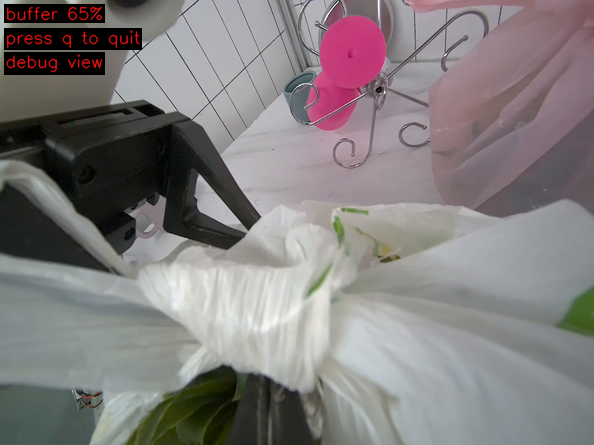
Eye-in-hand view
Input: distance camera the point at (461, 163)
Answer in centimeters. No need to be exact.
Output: 29 centimetres
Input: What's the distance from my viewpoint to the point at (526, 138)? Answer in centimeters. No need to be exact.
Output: 21 centimetres
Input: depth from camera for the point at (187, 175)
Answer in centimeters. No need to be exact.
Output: 14 centimetres
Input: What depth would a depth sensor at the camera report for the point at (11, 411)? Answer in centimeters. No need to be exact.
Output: 41 centimetres
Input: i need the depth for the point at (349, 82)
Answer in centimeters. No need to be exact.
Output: 32 centimetres
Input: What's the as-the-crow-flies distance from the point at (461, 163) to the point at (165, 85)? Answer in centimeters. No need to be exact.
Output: 61 centimetres
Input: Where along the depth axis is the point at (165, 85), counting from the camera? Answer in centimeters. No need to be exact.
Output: 56 centimetres
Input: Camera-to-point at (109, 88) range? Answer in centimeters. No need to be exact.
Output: 11 centimetres
